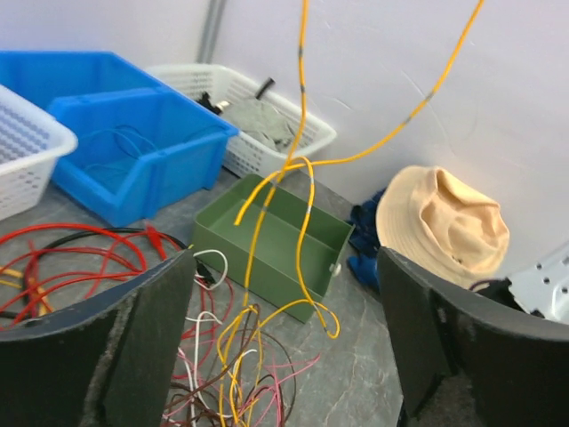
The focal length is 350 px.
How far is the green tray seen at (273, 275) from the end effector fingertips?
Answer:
294 millimeters
